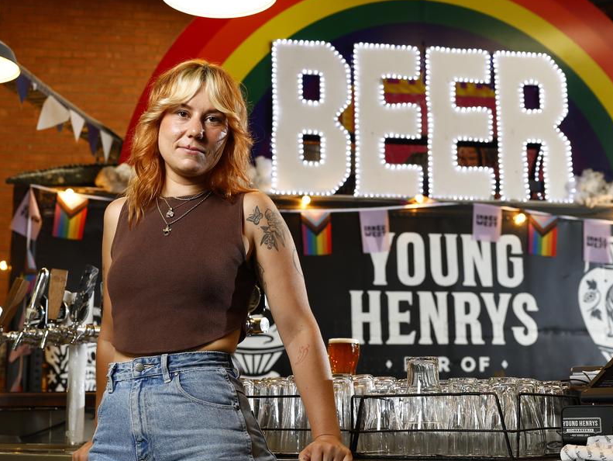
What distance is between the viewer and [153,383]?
1.67 metres

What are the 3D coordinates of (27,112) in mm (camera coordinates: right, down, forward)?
(-2861, -1204, 9124)

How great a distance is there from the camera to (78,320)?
281 centimetres

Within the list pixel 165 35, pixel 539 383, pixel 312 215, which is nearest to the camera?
pixel 539 383

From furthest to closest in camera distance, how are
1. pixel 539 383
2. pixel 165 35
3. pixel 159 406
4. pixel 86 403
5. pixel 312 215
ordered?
pixel 165 35, pixel 312 215, pixel 86 403, pixel 539 383, pixel 159 406

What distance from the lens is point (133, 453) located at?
1.65 meters

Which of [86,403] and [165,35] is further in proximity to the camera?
[165,35]

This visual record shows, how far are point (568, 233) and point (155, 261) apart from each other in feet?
16.6

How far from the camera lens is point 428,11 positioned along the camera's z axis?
649cm

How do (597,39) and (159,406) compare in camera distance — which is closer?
(159,406)

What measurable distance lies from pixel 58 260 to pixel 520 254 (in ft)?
10.3

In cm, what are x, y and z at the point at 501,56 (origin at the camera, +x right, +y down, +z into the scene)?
(141, -126, 649)

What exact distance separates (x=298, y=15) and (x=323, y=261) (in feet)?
5.65

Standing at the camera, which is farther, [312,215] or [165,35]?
[165,35]

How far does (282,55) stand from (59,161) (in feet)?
12.5

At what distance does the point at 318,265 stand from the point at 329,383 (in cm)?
423

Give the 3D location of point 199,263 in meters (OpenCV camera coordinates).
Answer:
(-0.21, 0.06, 1.73)

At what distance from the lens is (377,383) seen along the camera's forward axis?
2037 millimetres

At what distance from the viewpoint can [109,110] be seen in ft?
30.5

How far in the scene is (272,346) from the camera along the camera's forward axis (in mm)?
5825

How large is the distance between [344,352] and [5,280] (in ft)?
23.7

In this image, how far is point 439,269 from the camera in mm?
6128

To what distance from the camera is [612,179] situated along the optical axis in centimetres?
650
